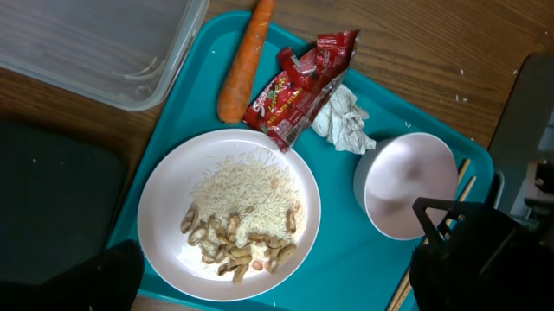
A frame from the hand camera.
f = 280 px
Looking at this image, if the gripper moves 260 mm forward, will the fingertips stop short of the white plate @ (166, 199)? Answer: no
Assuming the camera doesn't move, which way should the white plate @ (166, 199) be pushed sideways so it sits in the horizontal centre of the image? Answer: right
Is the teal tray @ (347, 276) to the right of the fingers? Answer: yes
